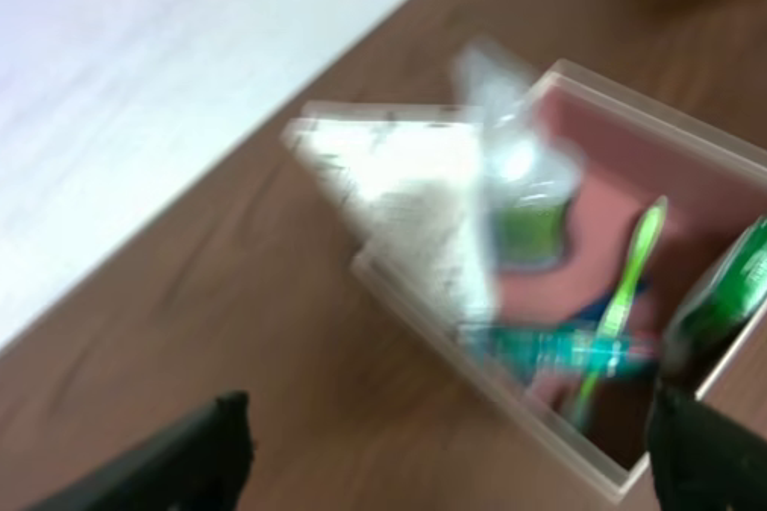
Question: Is the green toothbrush left or right of the robot hand?
Answer: right

Question: How much more must the gripper move forward for its fingers to be level with the green toothbrush? (Unit: centimetres)
Answer: ~20.4 centimetres

